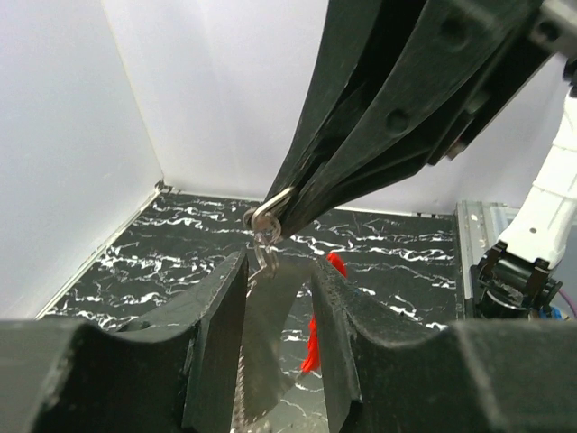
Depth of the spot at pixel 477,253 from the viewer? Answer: Maybe 633 mm.
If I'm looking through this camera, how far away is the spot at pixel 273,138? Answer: Estimated at 778 mm.
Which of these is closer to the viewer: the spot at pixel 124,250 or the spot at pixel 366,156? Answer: The nearer one is the spot at pixel 366,156.
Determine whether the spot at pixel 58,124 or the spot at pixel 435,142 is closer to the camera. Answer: The spot at pixel 435,142 is nearer the lens.
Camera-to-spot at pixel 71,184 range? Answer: Close to 720 mm.
